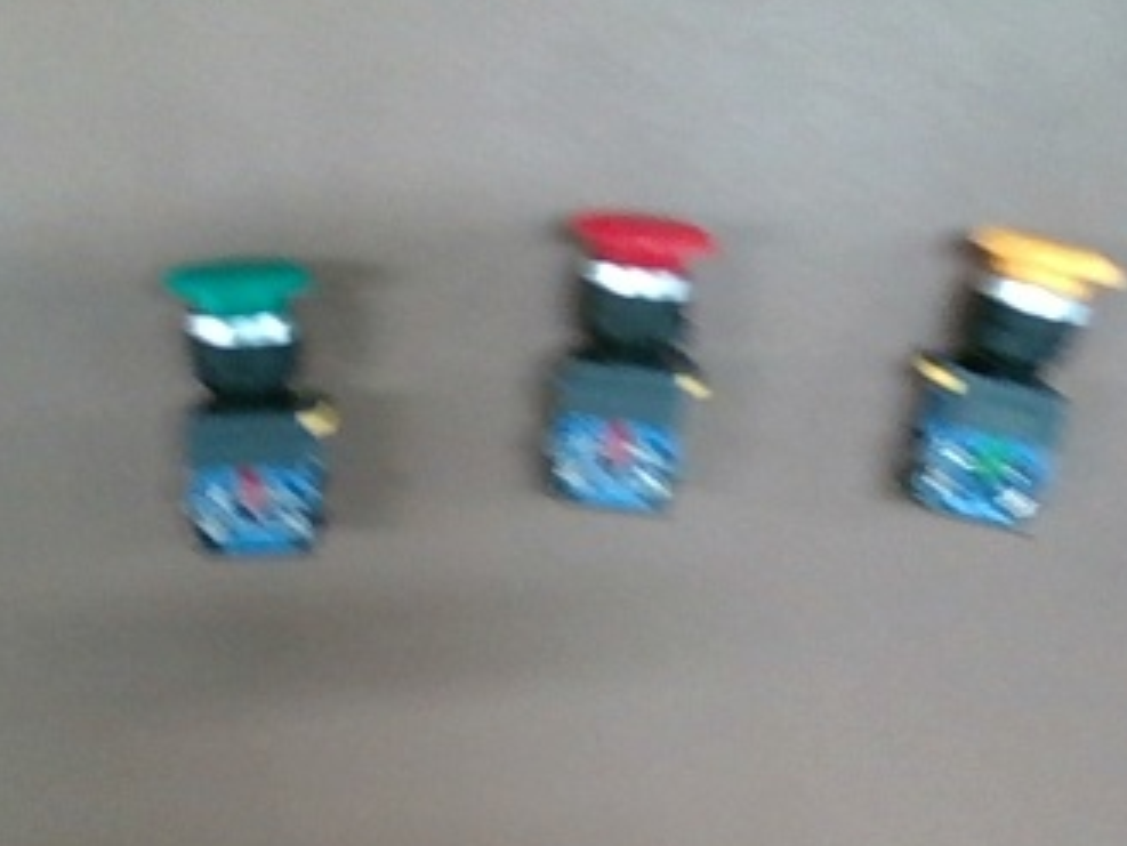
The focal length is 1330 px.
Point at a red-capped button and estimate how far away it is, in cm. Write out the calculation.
Location: (614, 234)
Opposite edges: (572, 231), (715, 251)
Size in pixels = √((715 − 572)² + (251 − 231)²) = 144 px
Actual size ≈ 3.8 cm
Distance = focal length × actual size ÷ size in pixels = 1330 × 3.8 ÷ 144 = 35.1 cm
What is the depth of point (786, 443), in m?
0.391
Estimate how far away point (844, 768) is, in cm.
42.6
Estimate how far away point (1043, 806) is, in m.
0.434
